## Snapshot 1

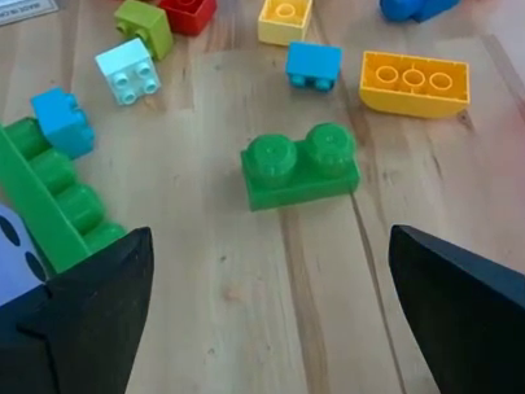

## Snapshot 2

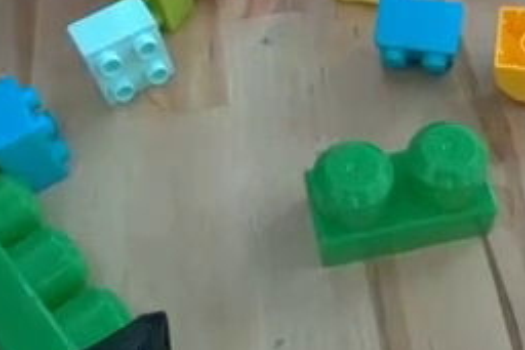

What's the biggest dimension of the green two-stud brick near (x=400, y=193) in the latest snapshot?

6.0 centimetres

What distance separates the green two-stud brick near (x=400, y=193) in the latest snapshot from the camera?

22.6 centimetres

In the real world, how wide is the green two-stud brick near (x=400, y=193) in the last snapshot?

3.6 centimetres

